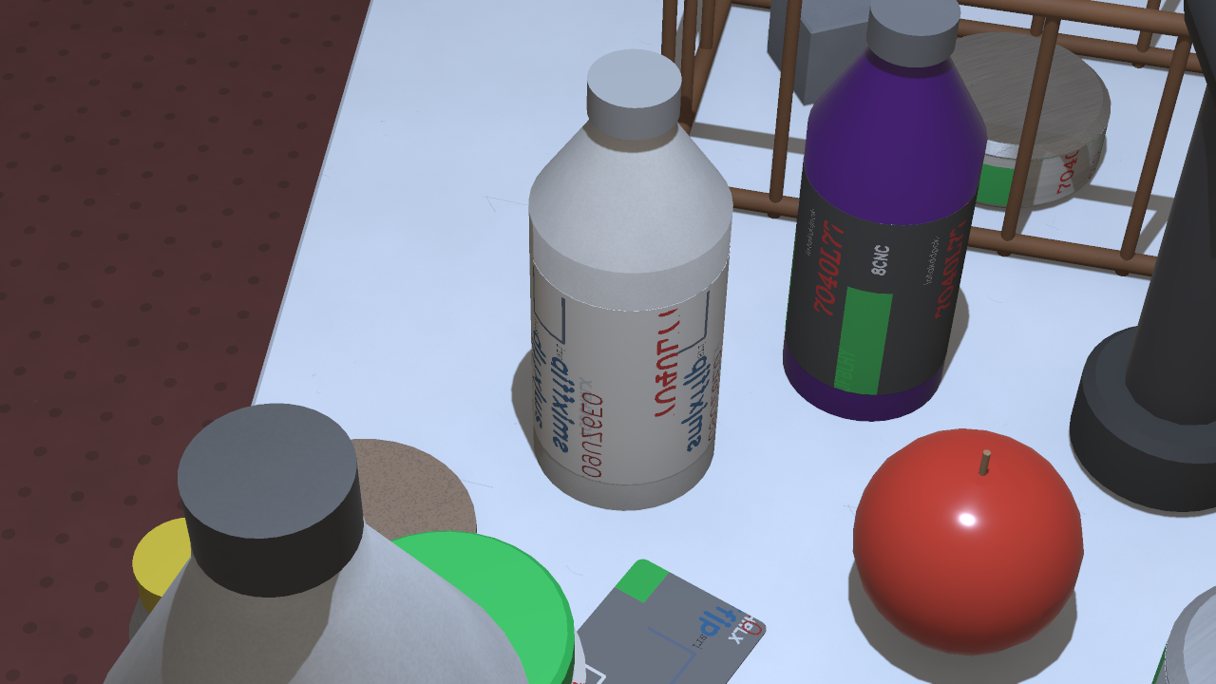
How far away does the spot at pixel (1068,655) sit from the point where this was shot?
[A] 69.0 centimetres
[B] 33.7 centimetres
[C] 141.6 centimetres
Answer: A
which of the spot at pixel (123,444) and the bottle at (628,294) does the camera see from farther away
[A] the bottle at (628,294)
[B] the spot at pixel (123,444)
Answer: B
From where this photo was taken, how far away is the spot at pixel (1146,34)?
[A] 52.6 centimetres
[B] 156.1 centimetres
[C] 90.6 centimetres
Answer: C
What's the depth to the spot at pixel (871,296)?
[A] 16.9 centimetres
[B] 148.2 centimetres
[C] 71.8 centimetres
[D] 34.8 centimetres
Answer: C
Depth estimate for the spot at pixel (692,235), please.
[A] 8.0 centimetres
[B] 65.0 centimetres
[C] 16.1 centimetres
[D] 32.3 centimetres
Answer: B
Need depth of the spot at pixel (1026,48) from the camera.
[A] 44.7 centimetres
[B] 22.9 centimetres
[C] 87.2 centimetres
[D] 11.8 centimetres
Answer: C
